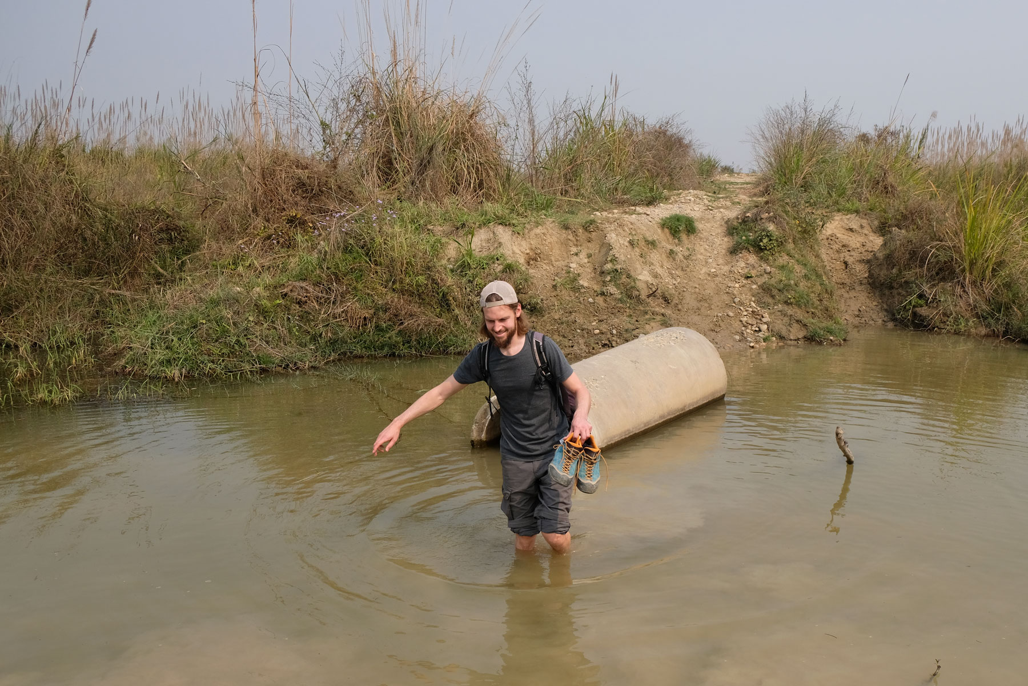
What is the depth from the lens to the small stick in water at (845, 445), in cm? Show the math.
Edge pixels: (836, 426), (851, 464)
Actual size parallel to the image plane ~ 28.5 cm
Size in the image = sqrt((851 - 836)**2 + (464 - 426)**2) = 41 px
Focal length ~ 820 px
Distance = focal length * actual size / size in the image = 820 * 28.5 / 41 = 570.0 cm
